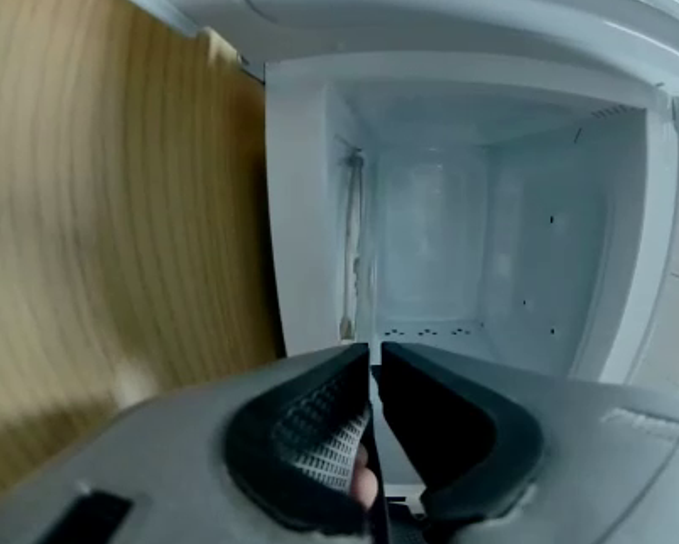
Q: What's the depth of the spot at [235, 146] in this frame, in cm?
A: Around 11.6 cm.
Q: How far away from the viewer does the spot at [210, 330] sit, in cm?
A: Around 12.0 cm.
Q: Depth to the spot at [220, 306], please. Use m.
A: Around 0.126 m.
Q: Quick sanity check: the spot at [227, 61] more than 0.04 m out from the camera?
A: Yes.
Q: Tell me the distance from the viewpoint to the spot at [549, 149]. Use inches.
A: Around 6.2 in.
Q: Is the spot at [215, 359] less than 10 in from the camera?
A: Yes.
